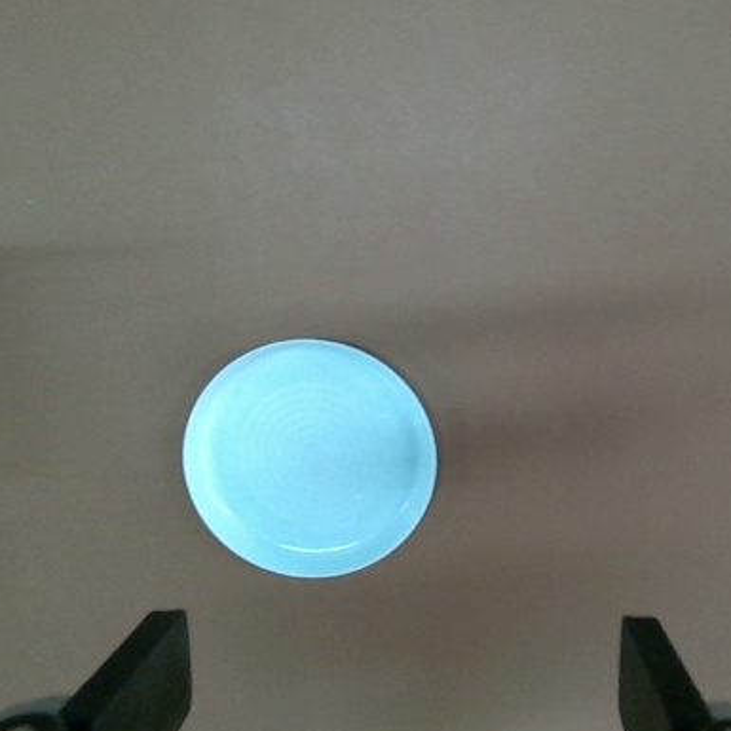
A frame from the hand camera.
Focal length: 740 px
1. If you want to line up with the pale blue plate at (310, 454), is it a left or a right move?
left
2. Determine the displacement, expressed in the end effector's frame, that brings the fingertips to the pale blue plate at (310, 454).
left by 9.9 cm, down by 5.1 cm and forward by 38.9 cm
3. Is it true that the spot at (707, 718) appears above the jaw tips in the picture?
no
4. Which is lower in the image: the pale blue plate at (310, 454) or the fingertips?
the fingertips
